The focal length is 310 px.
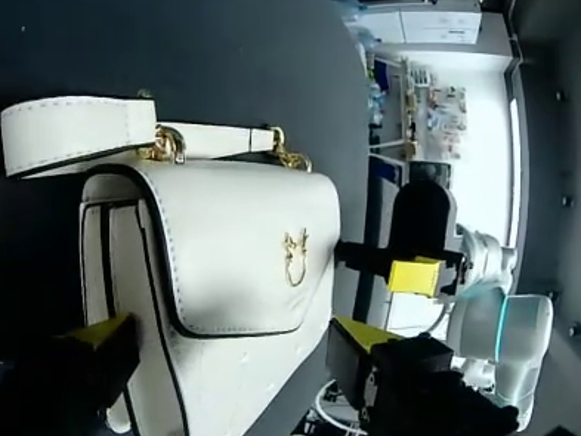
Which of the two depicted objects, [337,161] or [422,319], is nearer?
[337,161]

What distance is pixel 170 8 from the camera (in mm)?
135

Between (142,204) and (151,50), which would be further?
(151,50)

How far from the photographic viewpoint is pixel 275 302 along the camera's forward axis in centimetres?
15.3

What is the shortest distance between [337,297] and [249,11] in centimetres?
47.1

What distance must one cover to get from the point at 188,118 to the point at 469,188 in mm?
4950

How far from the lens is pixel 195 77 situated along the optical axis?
0.535 ft

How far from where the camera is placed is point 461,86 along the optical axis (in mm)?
4103

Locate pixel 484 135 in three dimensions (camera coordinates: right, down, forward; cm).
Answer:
(307.5, -122.6, 407.7)

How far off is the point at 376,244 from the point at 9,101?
1.080 meters

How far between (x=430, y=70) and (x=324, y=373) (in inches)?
192.95

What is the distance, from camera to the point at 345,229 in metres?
0.540

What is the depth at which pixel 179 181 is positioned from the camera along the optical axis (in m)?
0.099

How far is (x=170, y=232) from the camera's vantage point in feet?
0.293

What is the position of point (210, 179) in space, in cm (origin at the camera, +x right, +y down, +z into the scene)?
(-3.0, -1.5, 11.7)

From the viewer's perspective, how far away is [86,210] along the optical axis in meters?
0.093

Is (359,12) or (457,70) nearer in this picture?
(359,12)

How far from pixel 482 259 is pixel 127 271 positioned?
420 mm

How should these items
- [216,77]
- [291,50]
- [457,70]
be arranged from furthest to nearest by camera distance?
[457,70]
[291,50]
[216,77]

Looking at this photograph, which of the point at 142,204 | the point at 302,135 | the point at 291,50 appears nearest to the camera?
the point at 142,204

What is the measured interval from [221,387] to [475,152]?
5086 millimetres

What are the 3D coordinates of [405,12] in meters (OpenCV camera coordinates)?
(1.443, -2.293, 2.856)

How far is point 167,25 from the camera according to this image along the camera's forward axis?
136mm
